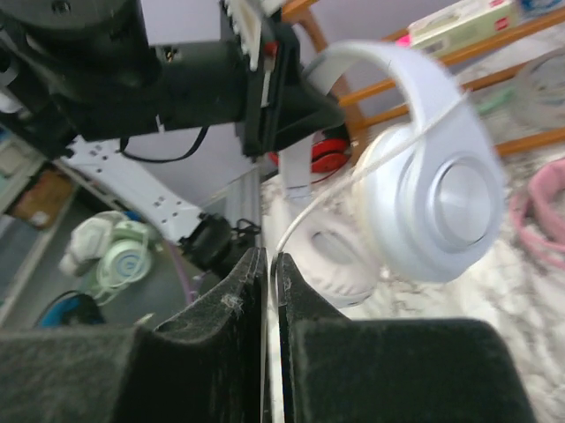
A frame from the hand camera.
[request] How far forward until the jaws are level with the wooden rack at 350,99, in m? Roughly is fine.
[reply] 0.36 meters.
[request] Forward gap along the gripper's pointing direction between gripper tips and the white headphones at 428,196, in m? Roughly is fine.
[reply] 0.03 meters.
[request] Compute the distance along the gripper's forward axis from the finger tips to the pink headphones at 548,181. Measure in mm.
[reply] 201 millimeters.
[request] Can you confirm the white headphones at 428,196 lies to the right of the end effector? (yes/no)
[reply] Yes.
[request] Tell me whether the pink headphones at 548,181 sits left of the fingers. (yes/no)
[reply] No.
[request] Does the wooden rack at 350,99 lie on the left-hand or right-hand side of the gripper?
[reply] Right.
